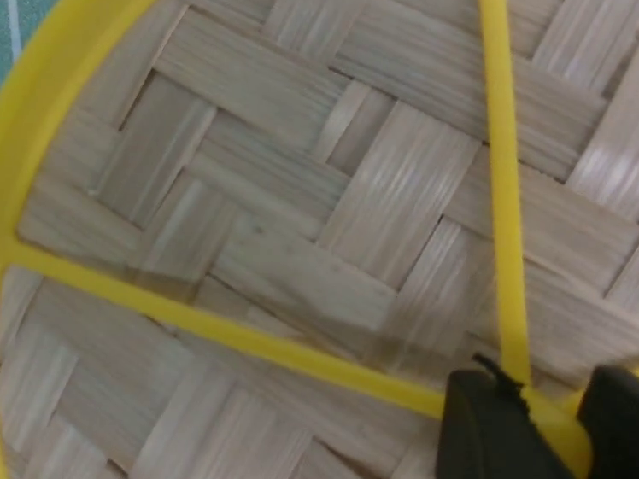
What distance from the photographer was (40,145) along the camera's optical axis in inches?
5.98

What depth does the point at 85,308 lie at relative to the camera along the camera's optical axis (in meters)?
0.153

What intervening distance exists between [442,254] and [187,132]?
5.4cm

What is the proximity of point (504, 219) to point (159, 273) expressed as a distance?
65 mm

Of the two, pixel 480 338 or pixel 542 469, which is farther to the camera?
pixel 480 338

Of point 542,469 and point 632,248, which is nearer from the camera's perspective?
point 542,469

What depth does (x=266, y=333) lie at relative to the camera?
0.146m

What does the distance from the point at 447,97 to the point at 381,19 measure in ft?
0.064

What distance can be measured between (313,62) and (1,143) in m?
0.064

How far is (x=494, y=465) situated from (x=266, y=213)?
0.072 m

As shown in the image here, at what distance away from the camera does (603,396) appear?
4.42 inches

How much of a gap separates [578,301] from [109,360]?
88mm

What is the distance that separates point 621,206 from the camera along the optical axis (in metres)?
0.138

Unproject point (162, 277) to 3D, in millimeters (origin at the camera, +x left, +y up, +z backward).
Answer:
(31, -7, -150)

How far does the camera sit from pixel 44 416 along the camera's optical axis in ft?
0.507

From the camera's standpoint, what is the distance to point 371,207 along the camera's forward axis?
143 mm

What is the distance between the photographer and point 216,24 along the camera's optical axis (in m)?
0.151

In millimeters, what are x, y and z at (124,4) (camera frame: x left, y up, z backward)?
(39, 47, -151)

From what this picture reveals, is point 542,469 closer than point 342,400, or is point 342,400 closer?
point 542,469

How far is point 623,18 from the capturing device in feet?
0.465

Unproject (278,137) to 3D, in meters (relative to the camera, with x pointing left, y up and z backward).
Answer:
(0.008, 0.019, -0.147)
